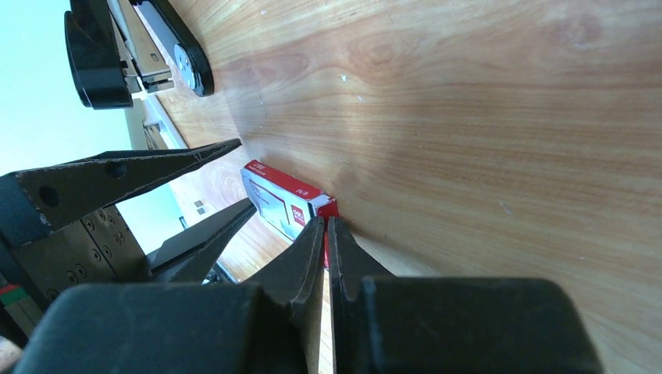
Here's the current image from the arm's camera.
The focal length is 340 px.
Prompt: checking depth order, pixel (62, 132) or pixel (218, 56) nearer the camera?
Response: pixel (218, 56)

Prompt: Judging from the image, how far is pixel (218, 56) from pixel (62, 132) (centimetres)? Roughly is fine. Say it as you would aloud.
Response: fifty-nine centimetres

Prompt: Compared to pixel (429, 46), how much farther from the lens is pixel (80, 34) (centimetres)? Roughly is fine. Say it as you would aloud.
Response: eleven centimetres

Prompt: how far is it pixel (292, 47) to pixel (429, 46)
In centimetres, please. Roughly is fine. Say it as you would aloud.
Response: six centimetres

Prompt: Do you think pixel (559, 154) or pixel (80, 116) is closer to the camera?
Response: pixel (559, 154)

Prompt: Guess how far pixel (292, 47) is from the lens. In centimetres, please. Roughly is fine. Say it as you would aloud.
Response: thirteen centimetres

